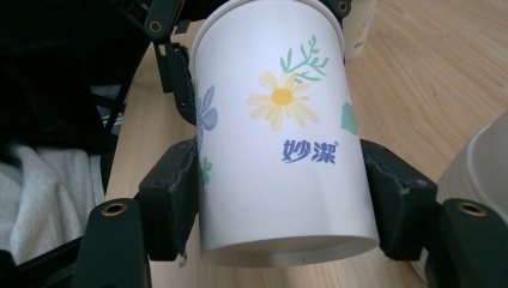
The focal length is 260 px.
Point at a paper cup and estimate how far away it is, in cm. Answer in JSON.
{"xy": [286, 214], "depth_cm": 6.4}
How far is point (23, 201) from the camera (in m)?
0.219
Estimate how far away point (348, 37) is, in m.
0.296
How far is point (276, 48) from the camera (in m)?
0.081
